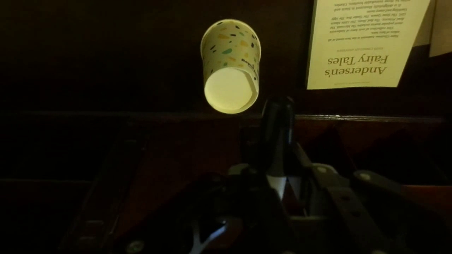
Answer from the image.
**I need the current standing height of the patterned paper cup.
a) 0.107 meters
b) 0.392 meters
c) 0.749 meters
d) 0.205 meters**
a

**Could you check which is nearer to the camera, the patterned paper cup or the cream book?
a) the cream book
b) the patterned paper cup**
b

